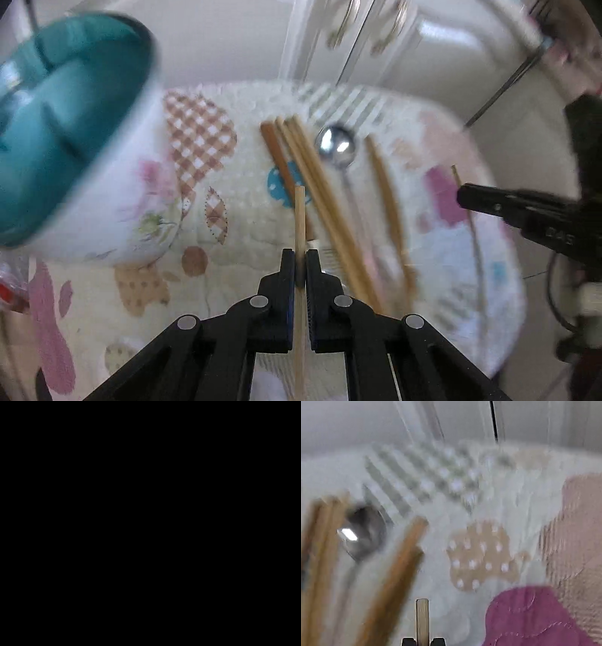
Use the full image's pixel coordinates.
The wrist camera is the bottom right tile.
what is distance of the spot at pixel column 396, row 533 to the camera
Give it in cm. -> 19.8
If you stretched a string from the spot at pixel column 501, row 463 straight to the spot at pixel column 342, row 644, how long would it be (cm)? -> 17.7
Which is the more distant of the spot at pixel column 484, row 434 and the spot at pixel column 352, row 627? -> spot at pixel column 484, row 434
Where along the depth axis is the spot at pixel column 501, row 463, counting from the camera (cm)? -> 21.3
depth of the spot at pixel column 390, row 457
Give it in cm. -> 24.2
